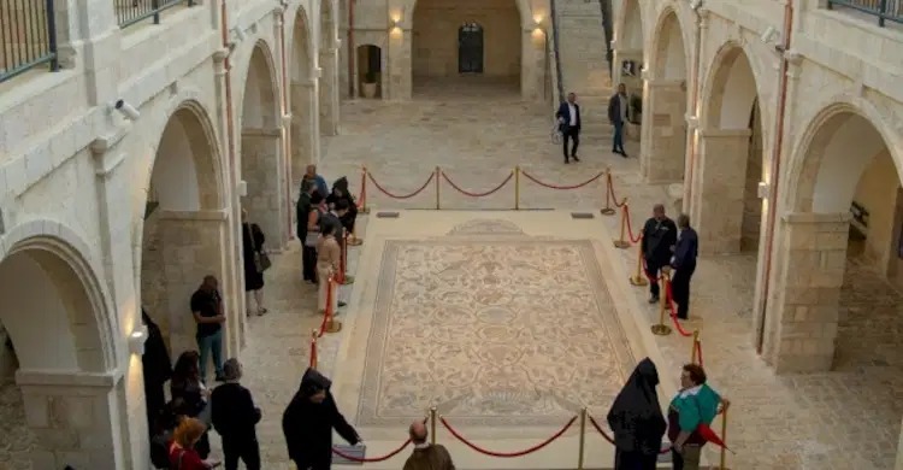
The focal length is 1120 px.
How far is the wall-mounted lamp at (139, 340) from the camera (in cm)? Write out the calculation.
Edge pixels: (142, 322), (136, 354)
Actual span ~ 28.9 cm
Span in the image = sqrt((142 - 136)**2 + (354 - 322)**2) = 33 px
Depth = focal length * actual span / span in the image = 1120 * 28.9 / 33 = 980.8 cm
